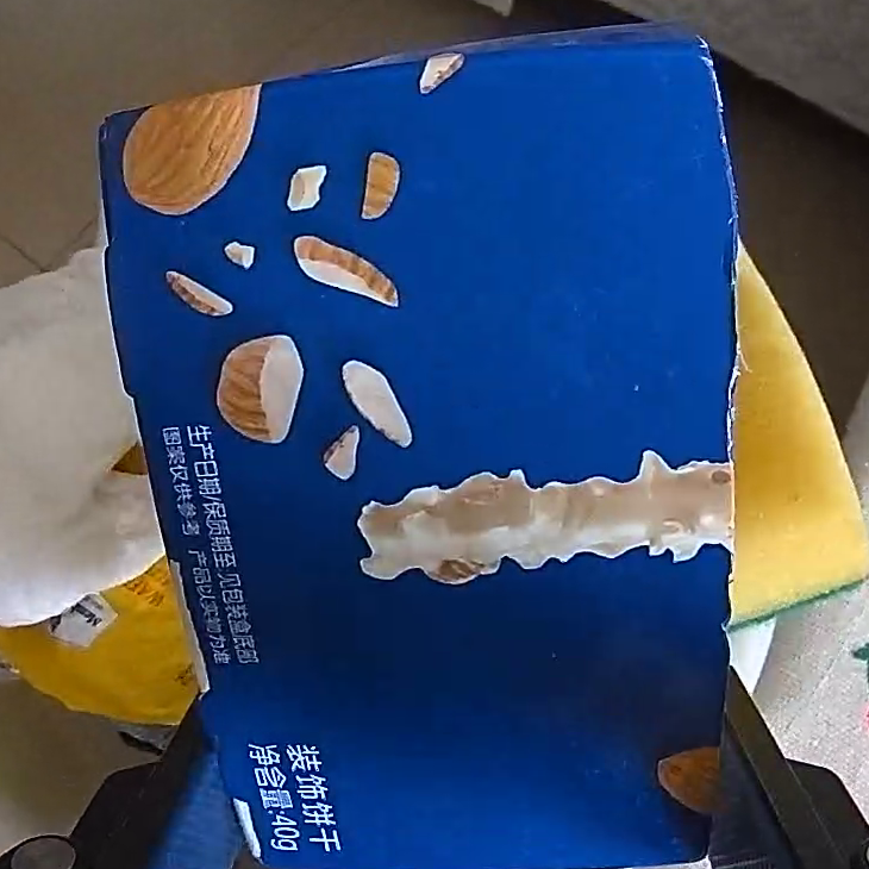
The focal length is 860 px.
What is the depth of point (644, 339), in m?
0.08
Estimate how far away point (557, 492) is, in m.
0.08
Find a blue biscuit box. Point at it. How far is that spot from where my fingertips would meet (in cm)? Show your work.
Where the fingertips would meet: at (482, 683), depth ~ 12.9 cm
Blue biscuit box: at (458, 455), depth ~ 8.4 cm
Forward = object depth - fingertip depth = 8.4 - 12.9 = -4.5 cm
Right of the fingertips ~ -0.3 cm
Down from the fingertips ~ -3.6 cm
Straight-line distance = sqrt(forward**2 + right**2 + down**2) = sqrt((-4.5)**2 + (-0.3)**2 + (-3.6)**2) = 5.8 cm
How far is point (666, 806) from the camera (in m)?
0.10
